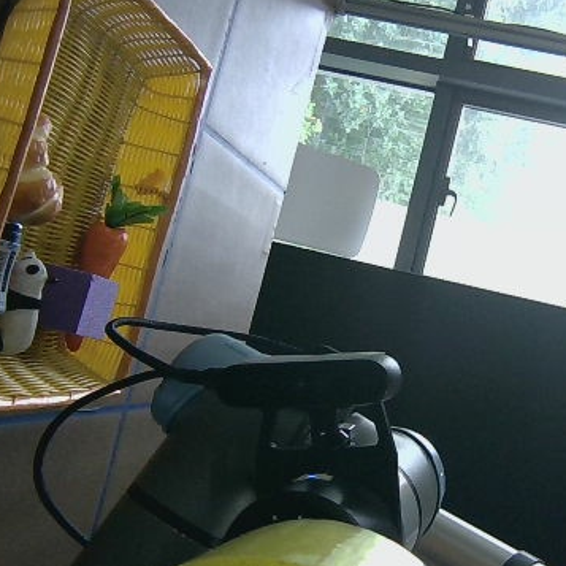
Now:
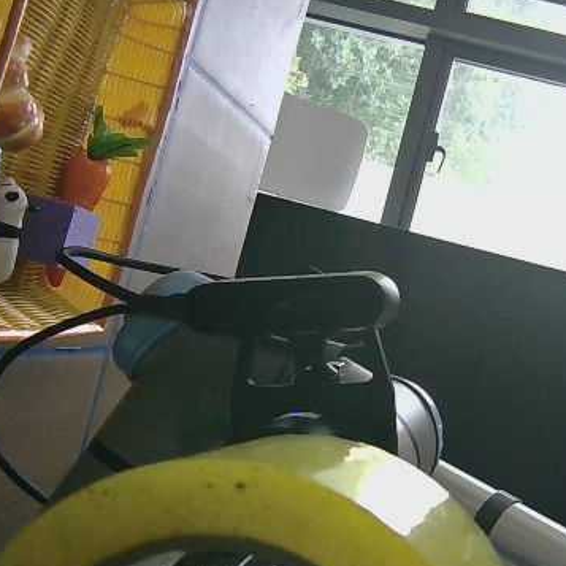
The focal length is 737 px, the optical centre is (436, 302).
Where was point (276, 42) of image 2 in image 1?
[288, 101]
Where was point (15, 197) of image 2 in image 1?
[35, 270]
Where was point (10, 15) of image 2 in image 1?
[31, 99]
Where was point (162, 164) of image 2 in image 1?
[178, 225]
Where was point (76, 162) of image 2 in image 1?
[95, 231]
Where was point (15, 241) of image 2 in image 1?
[35, 312]
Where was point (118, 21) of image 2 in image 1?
[134, 94]
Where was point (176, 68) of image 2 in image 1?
[190, 136]
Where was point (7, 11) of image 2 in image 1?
[28, 96]
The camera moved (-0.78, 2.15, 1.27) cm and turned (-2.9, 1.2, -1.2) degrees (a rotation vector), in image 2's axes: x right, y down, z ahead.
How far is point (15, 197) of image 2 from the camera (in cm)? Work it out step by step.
Match in image 1: (35, 270)
Lens distortion: small
With the camera's turn undone = (35, 270) rotated by (2.9, -1.2, 1.2) degrees = (14, 223)
Disparity in y = 223 - 197 = 26 px
Pixels from centre = 223 - 302 = -79 px
Depth = (focal length * move down - pixels from centre * move ahead) / disparity = (737 * 2.15 - (-79) * 1.27) / 26 = (1584.55 - (-100.33)) / 26 = 1684.88 / 26 = 64.8 cm
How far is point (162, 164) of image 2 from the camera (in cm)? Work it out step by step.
Match in image 1: (178, 225)
Lens distortion: small
With the camera's turn undone = (178, 225) rotated by (2.9, -1.2, 1.2) degrees = (161, 181)
Disparity in y = 181 - 164 = 17 px
Pixels from centre = 181 - 302 = -121 px
Depth = (focal length * move down - pixels from centre * move ahead) / disparity = (737 * 2.15 - (-121) * 1.27) / 17 = (1584.55 - (-153.67)) / 17 = 1738.22 / 17 = 102.2 cm
